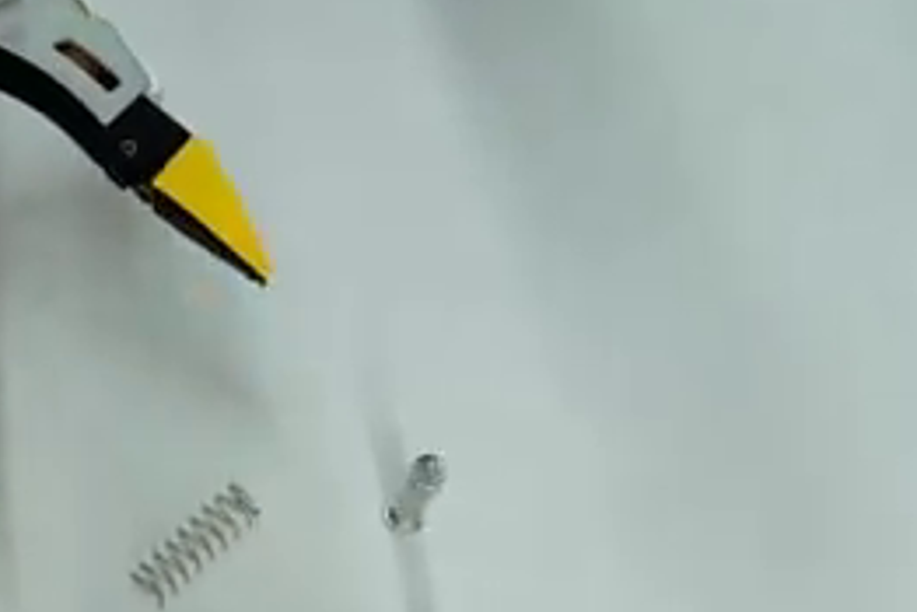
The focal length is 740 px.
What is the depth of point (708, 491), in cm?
28.9
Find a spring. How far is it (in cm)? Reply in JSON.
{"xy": [229, 515], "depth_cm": 27.1}
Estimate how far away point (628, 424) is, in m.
0.297
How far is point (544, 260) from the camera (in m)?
0.325
